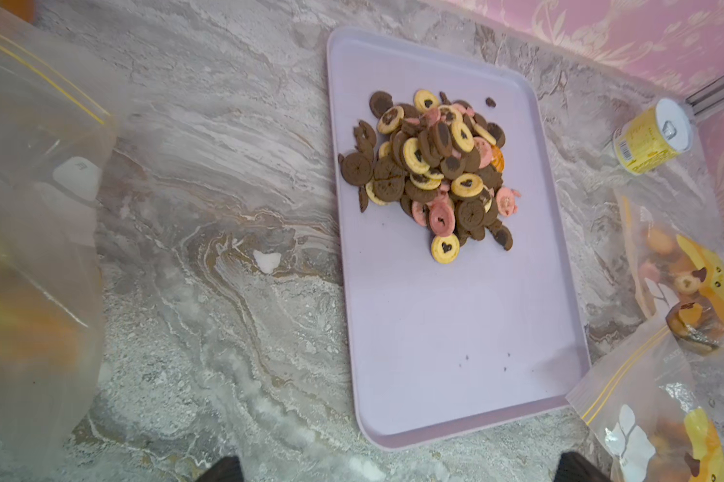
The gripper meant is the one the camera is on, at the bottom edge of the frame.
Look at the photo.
[request] Where along the depth axis is the yellow zip strip seen at 658,335, counting from the camera in cm? Leave out the unit.
[reply] 37.2
[request] Relative to the hand, does the yellow zip strip seen at 658,335 fall on the left or right?
[reply] right
[request] Exercise: find the lateral displacement from the fingertips to the lilac tray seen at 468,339. (Unit: cm) Leave out the unit. Count right as positive.
[reply] +6.6
[request] How far would my fingertips travel in a straight line to get to the ziploc bag seen at 632,398 in cm? Leave out the unit.
[reply] 34.9
[request] tcp to the lilac tray along the approach axis, how far
(Unit: cm) Leave out the unit.
[reply] 20.3
